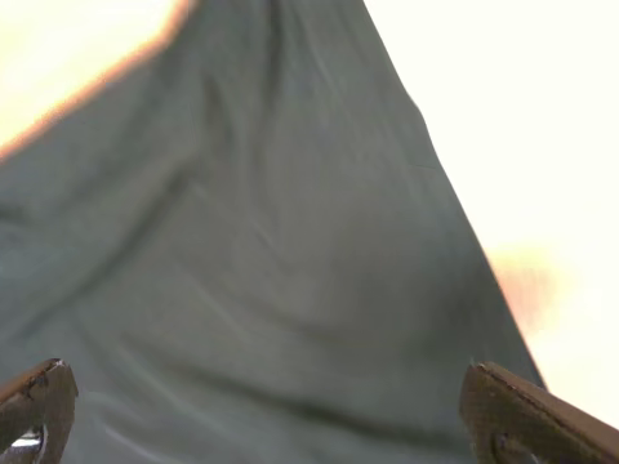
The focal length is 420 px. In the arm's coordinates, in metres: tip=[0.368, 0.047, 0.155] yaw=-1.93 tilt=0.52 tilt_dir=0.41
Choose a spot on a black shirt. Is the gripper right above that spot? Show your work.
Black shirt: pixel (246, 259)
Going straight down, the gripper lands at: (370, 273)
Gap right in the image ≈ -0.081 m
Gap up in the image ≈ 0.004 m
Image right, in the arm's axes = (cos(yaw), sin(yaw)) = (cos(-1.93), sin(-1.93)) = (-0.352, -0.936)
Image up, in the arm's axes = (-sin(yaw), cos(yaw)) = (0.936, -0.352)
Move = gap right × image right + gap up × image up = -0.081 × (-0.352, -0.936) + 0.004 × (0.936, -0.352) = (0.032, 0.074) m
New position = tip + move = (0.368, 0.047) + (0.032, 0.074) = (0.400, 0.121) m
Length of the move = √(0.032² + 0.074²) = 0.081 m
Lined up (within 0.02 m)? 0.081 ≥ 0.02, so no
